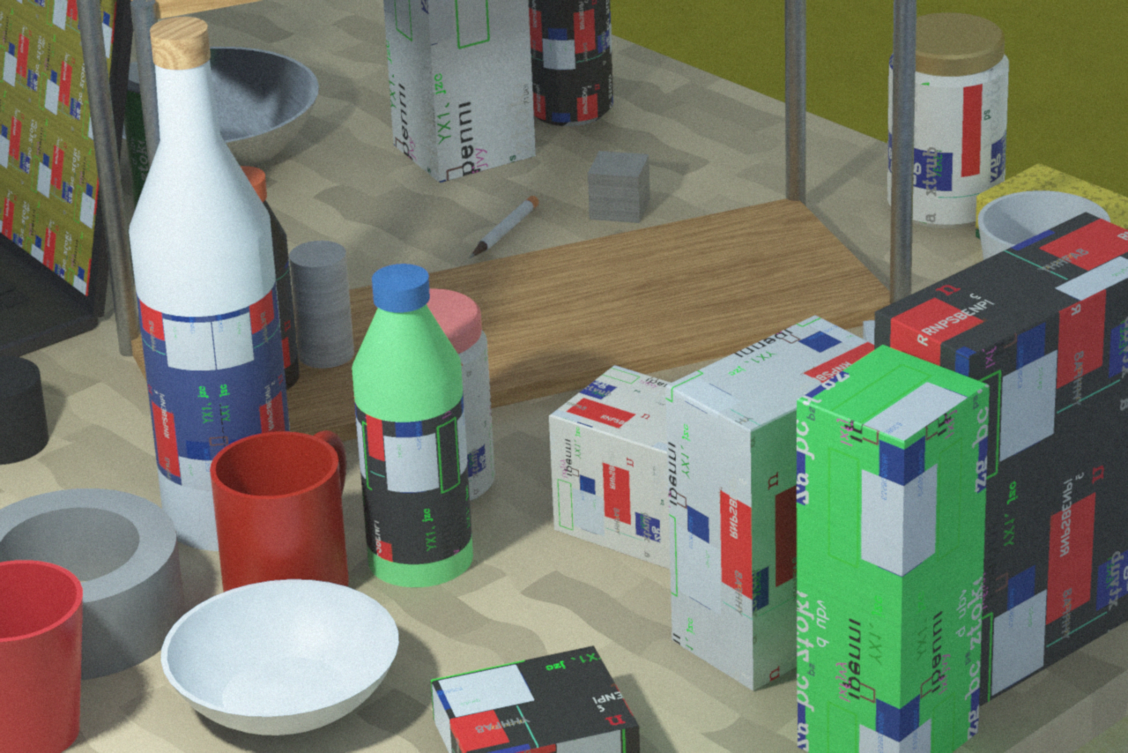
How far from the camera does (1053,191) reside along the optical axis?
1.975m

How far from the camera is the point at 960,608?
157.2 centimetres

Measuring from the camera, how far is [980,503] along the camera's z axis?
1.554m

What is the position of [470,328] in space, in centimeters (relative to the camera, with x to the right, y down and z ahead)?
(-5.2, -2.7, 177.9)

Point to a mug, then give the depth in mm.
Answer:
(280,509), 1703 mm

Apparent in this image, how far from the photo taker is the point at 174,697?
1681mm

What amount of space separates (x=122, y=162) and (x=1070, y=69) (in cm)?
251.6

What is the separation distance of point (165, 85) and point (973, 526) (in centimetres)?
48.2

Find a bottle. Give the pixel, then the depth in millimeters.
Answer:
(411, 437), 1713 millimeters

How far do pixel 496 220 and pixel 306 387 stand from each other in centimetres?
25.5

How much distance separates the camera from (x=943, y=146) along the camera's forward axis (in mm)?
2065

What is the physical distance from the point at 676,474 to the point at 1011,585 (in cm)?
17.8

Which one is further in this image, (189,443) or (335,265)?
(335,265)

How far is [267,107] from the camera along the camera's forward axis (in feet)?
7.423

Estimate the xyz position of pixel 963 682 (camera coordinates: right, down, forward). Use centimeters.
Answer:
(19.8, 15.2, 159.9)

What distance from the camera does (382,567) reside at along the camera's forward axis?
176.4 centimetres

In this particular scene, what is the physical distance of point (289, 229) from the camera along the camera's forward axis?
2.135m

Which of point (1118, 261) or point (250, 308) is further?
point (250, 308)

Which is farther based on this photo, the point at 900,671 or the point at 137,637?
the point at 137,637
